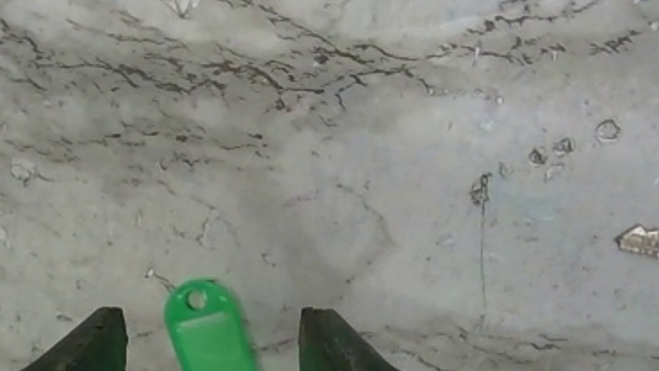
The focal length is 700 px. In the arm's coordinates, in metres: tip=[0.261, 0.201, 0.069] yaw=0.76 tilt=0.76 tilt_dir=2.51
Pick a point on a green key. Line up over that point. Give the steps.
Green key: at (212, 368)
Spot straight below the gripper: (248, 271)
Error right in the picture ~ -0.011 m
Error up in the picture ~ -0.029 m
Picture right, in the arm's axes = (cos(yaw), sin(yaw)) = (cos(0.76), sin(0.76)) = (0.725, 0.689)
Picture up, in the arm's axes = (-sin(yaw), cos(yaw)) = (-0.689, 0.725)
Move = error right * picture right + error up * picture up = -0.011 * (0.725, 0.689) + (-0.029) * (-0.689, 0.725) = (0.012, -0.029) m
Target = tip + move = (0.261, 0.201) + (0.012, -0.029) = (0.273, 0.172) m
Distance to move = sqrt(0.012**2 + (-0.029)**2) = 0.031 m
Lined up already (within 0.02 m)? 0.031 >= 0.02, so no
